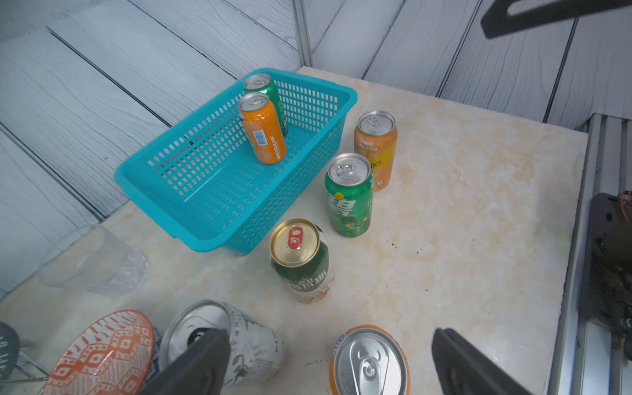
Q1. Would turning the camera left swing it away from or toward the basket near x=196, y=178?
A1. toward

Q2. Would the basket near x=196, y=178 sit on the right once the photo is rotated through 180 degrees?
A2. yes

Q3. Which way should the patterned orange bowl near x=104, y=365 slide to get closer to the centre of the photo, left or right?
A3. right

